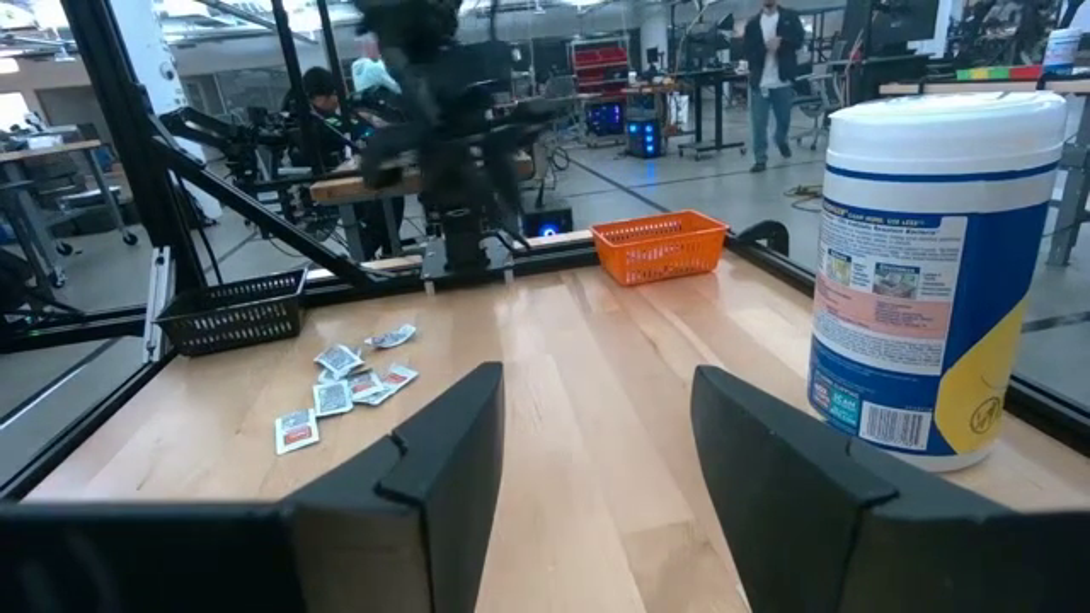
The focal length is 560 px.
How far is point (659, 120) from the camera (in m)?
4.269
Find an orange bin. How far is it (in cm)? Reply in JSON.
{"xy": [656, 247], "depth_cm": 66.4}
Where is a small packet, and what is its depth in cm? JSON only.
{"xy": [297, 426], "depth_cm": 45.6}
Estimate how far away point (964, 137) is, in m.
0.258
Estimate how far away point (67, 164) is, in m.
3.425
